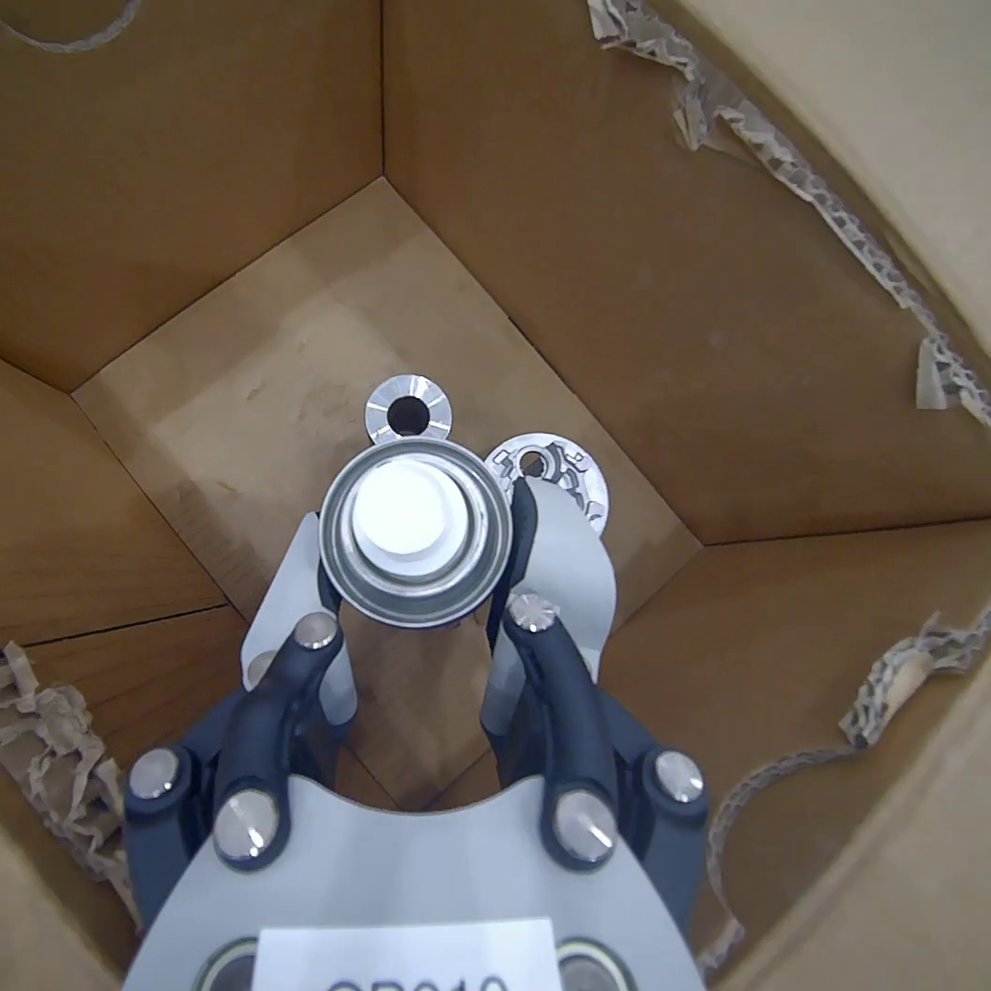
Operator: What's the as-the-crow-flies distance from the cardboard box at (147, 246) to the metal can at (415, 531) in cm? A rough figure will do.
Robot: 19 cm
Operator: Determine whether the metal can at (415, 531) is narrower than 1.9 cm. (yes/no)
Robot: No
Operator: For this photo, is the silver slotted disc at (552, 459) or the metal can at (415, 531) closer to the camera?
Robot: The metal can
